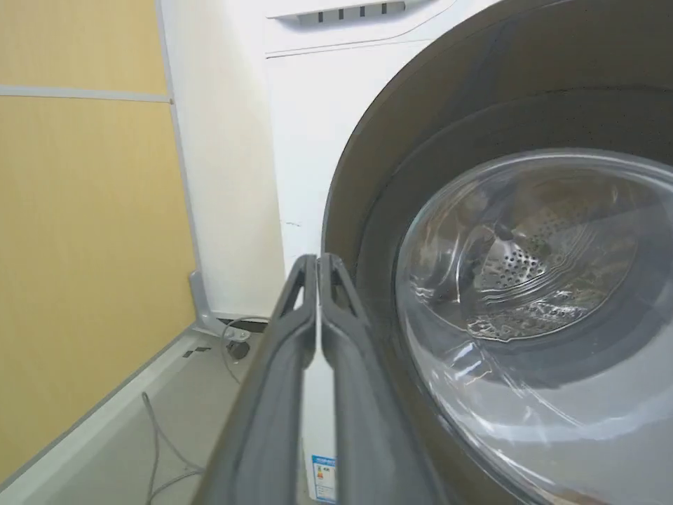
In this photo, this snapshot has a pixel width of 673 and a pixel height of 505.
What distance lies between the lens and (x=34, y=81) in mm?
597

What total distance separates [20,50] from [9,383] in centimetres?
62.0

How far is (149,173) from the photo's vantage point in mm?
914

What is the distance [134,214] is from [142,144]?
0.616 ft

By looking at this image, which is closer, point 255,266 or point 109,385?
point 109,385

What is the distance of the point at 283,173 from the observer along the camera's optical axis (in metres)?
0.411

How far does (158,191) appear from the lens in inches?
37.38

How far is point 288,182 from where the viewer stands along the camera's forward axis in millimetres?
414

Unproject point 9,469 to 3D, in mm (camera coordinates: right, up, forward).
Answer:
(-637, -425, 625)

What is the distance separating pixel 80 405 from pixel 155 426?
17.8 cm

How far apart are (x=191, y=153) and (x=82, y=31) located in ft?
1.293

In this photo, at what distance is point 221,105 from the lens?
3.056 feet

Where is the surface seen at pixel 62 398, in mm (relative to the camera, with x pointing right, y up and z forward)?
(-603, -323, 729)

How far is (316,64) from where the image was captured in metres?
0.362

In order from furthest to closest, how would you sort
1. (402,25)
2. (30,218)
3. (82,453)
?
1. (82,453)
2. (30,218)
3. (402,25)

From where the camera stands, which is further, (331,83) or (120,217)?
(120,217)

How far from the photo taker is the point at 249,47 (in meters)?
0.848
